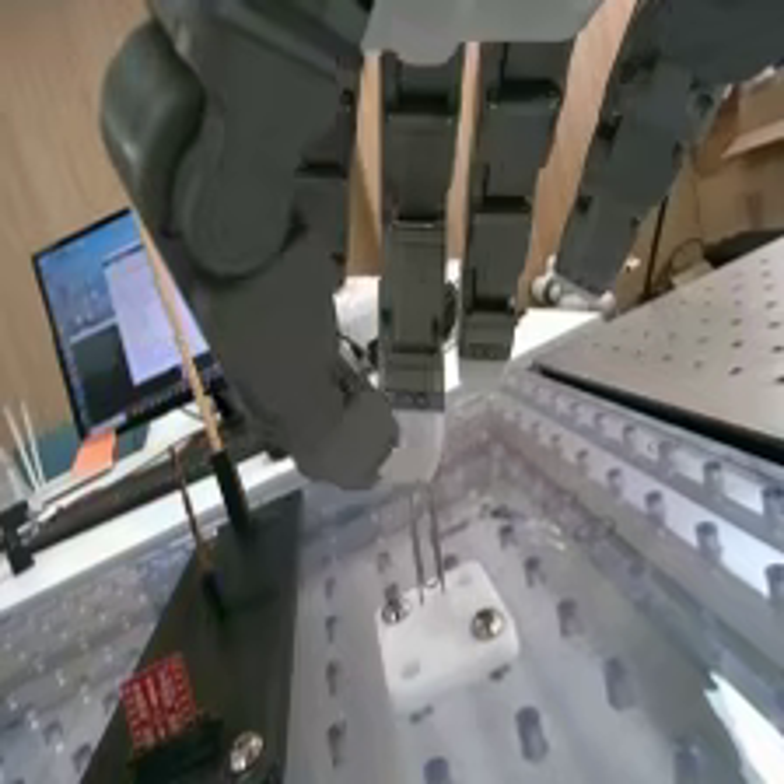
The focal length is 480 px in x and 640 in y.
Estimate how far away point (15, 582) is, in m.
0.69
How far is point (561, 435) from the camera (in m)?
0.25
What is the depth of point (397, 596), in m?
0.19
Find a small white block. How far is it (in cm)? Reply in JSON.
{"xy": [439, 638], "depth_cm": 14.7}
